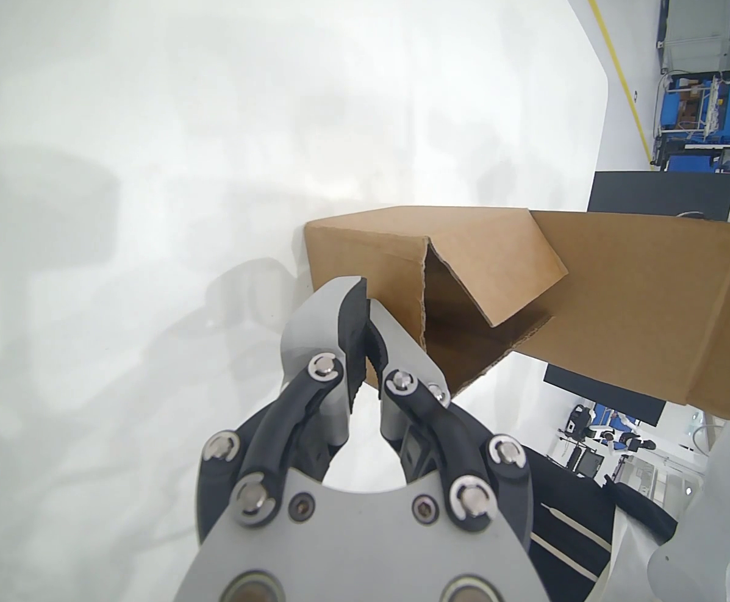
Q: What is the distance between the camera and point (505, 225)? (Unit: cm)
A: 12.4 cm
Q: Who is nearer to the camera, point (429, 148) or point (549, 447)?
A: point (429, 148)
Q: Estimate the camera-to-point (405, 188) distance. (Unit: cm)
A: 20.0 cm
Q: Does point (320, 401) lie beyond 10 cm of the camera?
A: no
